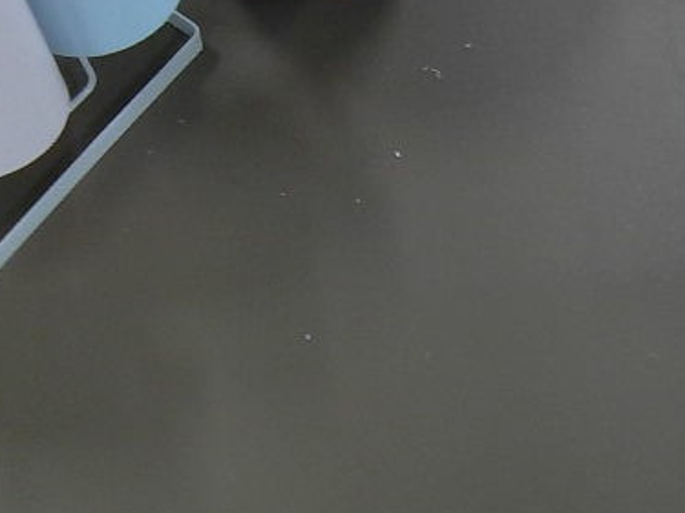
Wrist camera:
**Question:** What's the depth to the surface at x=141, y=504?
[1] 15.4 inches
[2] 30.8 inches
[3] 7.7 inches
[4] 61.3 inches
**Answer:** 1

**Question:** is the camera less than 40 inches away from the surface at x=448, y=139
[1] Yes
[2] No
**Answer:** 1

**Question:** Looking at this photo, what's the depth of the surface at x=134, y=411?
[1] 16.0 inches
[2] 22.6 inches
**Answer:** 1

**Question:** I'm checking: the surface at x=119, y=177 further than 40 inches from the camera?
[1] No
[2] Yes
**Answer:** 1

